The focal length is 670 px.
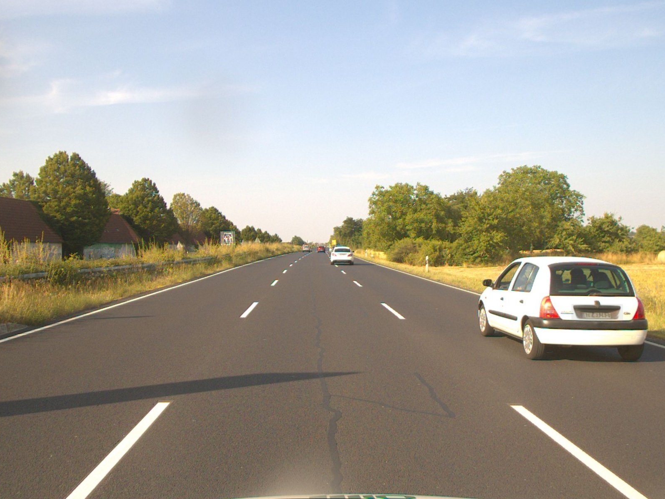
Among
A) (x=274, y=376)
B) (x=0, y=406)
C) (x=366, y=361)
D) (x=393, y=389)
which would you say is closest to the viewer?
(x=0, y=406)

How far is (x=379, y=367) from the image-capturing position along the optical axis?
8.74 meters

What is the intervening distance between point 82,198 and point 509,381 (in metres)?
68.0

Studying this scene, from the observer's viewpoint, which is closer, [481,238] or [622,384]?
[622,384]

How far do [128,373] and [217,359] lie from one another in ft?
4.36

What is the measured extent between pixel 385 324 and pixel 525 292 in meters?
4.24

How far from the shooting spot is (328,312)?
1582cm

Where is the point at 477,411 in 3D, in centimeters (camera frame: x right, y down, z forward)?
(136, 145, 634)

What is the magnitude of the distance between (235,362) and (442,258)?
2353 inches

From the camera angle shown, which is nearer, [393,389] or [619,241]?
[393,389]

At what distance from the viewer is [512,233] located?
228ft

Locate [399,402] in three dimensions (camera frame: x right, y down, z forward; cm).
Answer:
(67, 146, 677)

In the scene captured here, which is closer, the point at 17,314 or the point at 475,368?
the point at 475,368

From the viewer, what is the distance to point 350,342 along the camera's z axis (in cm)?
1085

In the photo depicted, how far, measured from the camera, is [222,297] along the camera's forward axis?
2045cm

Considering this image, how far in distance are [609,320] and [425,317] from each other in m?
6.93

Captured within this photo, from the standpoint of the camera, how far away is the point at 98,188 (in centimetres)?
7297

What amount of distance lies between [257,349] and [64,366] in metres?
2.76

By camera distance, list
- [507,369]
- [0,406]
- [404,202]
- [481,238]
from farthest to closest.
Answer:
1. [404,202]
2. [481,238]
3. [507,369]
4. [0,406]

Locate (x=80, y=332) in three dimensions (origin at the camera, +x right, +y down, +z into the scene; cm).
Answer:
(-452, 142, 1203)

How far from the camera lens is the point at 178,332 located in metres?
12.2

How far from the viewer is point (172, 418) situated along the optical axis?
5967mm

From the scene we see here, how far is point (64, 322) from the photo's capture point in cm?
1351
